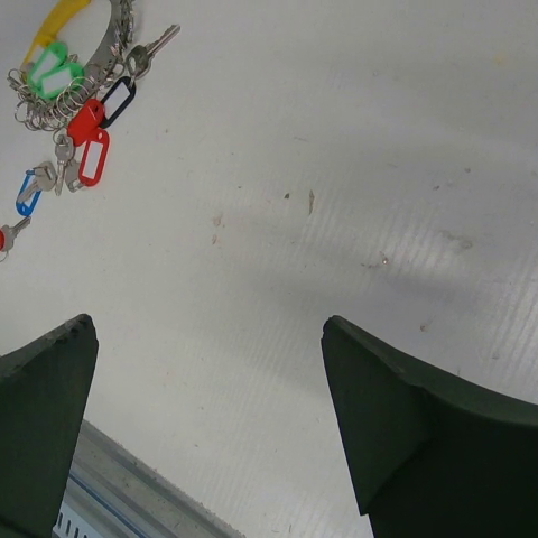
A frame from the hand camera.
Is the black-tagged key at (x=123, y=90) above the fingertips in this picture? Yes.
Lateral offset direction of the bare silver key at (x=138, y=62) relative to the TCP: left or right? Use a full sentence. To grasp the bare silver key at (x=138, y=62), the jaws have to slide left.
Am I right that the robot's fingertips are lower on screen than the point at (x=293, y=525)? No.
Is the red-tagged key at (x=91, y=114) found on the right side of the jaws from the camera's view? no
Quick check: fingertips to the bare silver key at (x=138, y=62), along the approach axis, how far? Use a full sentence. The gripper's remaining advance to be level with the bare silver key at (x=138, y=62) is 259 mm.
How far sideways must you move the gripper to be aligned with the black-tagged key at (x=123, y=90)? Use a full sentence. Lining my fingers up with the black-tagged key at (x=123, y=90) takes a sideways move of 70 mm left.
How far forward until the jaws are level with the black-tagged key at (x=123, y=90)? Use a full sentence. Only counting the approach direction, the black-tagged key at (x=123, y=90) is forward of the fingertip plane by 250 mm.
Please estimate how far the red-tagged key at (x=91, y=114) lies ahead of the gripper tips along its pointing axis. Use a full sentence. Moving straight along its axis, the tool tip reaches the level of the red-tagged key at (x=91, y=114) after 246 mm.
